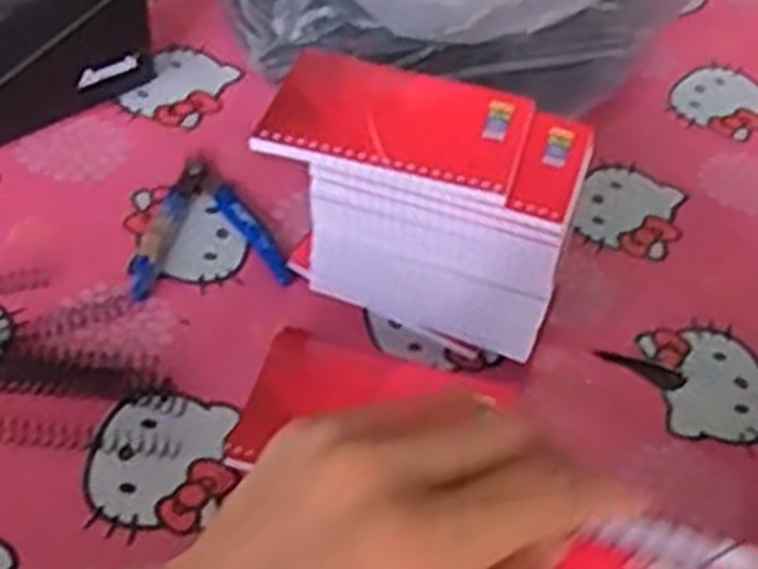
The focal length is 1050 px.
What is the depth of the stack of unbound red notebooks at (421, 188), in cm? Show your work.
Edges: (247, 143), (566, 234)
True size across the view ≈ 18.2 cm
Size in pixels = √((566 − 247)² + (234 − 143)²) = 332 px
Distance from the camera = focal length × true size ÷ size in pixels = 1050 × 18.2 ÷ 332 = 57.6 cm
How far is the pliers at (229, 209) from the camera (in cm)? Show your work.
Edges: (127, 273), (291, 273)
True size across the view ≈ 9.8 cm
Size in pixels = 291 − 127 = 164 px
Distance from the camera = focal length × true size ÷ size in pixels = 1050 × 9.8 ÷ 164 = 62.7 cm
